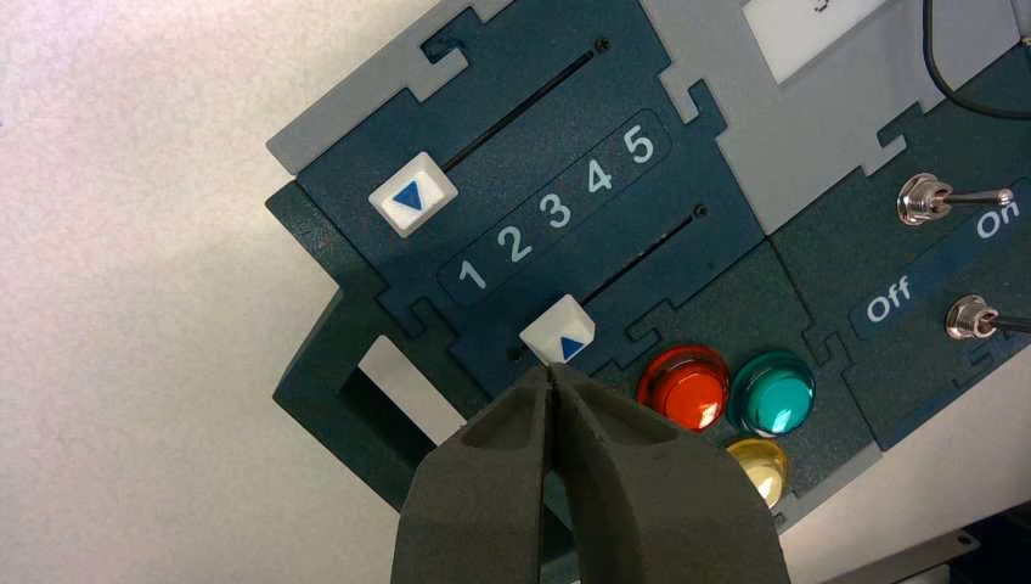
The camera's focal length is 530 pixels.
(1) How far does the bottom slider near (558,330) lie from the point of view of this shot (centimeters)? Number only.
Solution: 14.9
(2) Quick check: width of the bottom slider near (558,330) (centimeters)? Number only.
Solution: 1.9
